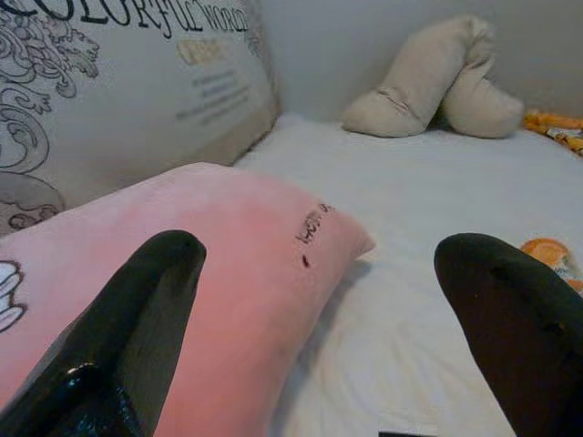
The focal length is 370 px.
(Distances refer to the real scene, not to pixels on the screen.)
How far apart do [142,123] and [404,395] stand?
427 millimetres

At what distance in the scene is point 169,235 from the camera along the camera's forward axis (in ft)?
0.322

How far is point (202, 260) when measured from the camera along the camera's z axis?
0.107 metres

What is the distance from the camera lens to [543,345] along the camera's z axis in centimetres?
6.5

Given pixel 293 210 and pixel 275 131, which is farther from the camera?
pixel 275 131

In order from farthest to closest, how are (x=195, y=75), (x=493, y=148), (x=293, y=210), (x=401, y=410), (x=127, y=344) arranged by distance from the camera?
(x=493, y=148)
(x=195, y=75)
(x=293, y=210)
(x=401, y=410)
(x=127, y=344)

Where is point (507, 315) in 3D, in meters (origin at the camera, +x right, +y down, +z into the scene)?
(0.044, 0.020, 0.074)

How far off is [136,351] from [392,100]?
1.034 meters

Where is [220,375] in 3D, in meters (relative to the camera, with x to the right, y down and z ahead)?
(-0.036, 0.085, 0.199)

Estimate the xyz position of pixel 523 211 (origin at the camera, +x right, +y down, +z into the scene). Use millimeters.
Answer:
(375, -8, 589)

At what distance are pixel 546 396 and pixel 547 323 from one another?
1.3 cm

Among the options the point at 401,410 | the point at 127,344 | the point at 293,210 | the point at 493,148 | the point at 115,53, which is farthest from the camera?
the point at 493,148

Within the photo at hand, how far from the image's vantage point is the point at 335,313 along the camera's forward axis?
37.8 centimetres

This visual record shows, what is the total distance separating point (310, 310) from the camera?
0.274 m

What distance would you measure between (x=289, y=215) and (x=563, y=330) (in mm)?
268

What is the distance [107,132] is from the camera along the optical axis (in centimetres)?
41.9

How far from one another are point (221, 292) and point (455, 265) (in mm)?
166

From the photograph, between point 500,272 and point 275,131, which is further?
point 275,131

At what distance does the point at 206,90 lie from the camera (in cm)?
65.7

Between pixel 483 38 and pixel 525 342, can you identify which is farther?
pixel 483 38

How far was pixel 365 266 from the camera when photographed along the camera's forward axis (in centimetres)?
45.4

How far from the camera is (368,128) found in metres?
0.996

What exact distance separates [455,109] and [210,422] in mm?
1019
